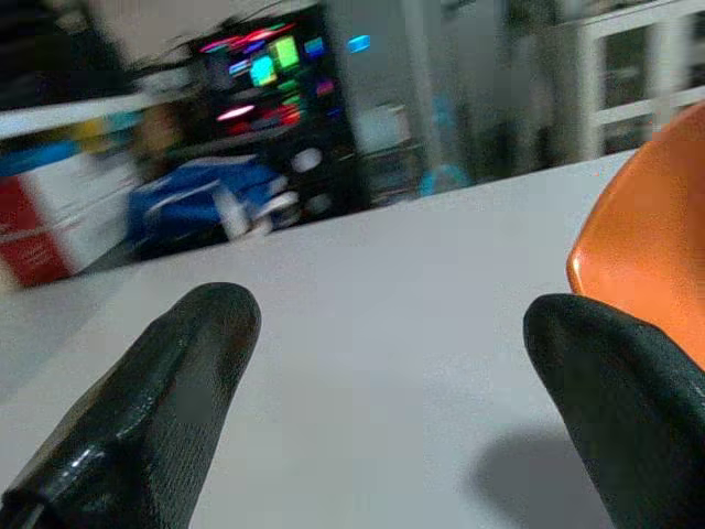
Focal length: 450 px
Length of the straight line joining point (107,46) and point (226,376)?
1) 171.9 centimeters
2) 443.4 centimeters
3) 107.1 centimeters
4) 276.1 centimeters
3)
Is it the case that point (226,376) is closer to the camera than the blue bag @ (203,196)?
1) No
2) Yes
2)
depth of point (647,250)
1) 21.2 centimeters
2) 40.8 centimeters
1)
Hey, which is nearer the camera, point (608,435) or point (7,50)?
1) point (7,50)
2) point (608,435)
2)
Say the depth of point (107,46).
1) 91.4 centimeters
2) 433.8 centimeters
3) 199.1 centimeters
1)
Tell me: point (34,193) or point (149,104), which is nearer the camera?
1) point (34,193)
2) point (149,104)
1)
